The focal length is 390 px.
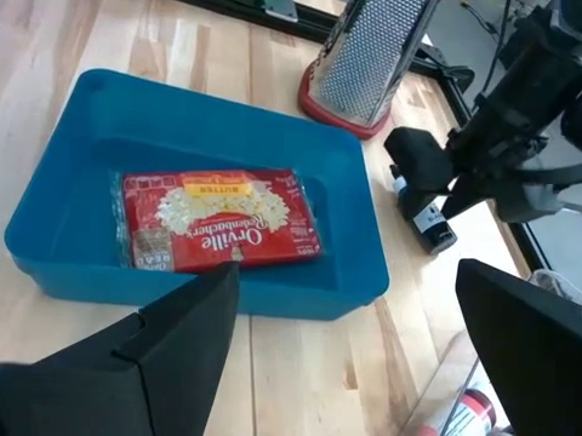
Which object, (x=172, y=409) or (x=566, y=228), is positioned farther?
(x=566, y=228)

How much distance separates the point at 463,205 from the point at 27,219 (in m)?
0.39

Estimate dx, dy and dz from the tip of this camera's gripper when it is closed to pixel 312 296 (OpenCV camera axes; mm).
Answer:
(-3, 40, 185)

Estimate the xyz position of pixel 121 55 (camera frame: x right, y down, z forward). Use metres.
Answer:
(-0.189, -0.184, 0.455)

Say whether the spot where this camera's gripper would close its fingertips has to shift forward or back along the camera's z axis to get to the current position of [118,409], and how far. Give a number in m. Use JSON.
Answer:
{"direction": "back", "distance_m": 0.053}

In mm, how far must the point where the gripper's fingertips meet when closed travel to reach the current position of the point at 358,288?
235

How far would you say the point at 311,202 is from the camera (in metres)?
0.41

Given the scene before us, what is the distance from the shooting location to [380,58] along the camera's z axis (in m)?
0.42

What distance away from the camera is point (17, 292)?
28.1 cm

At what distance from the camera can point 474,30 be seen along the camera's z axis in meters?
3.37

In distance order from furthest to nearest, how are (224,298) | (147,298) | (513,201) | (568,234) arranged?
(568,234)
(513,201)
(147,298)
(224,298)

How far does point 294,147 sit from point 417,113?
0.951 ft

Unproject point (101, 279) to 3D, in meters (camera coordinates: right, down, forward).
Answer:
(-0.116, 0.038, 0.252)

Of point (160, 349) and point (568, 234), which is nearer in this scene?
point (160, 349)

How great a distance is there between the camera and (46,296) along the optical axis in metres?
0.28

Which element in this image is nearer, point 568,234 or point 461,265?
point 461,265

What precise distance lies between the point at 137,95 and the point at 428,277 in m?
0.33

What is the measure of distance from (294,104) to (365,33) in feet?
0.43

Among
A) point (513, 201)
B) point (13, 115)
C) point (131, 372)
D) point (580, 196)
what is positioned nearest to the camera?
point (131, 372)

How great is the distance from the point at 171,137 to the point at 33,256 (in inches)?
6.58

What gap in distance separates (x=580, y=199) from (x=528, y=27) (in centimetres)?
268.4

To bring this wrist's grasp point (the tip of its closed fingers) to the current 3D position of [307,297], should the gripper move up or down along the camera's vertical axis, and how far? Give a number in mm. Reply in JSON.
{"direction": "down", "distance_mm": 41}

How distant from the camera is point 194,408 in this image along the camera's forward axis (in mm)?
80

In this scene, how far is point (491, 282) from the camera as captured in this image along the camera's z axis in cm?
8.6

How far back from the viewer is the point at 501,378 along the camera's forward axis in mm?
83

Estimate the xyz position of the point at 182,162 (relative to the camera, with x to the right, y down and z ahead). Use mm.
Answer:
(-104, -54, 392)

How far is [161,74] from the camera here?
45.9cm
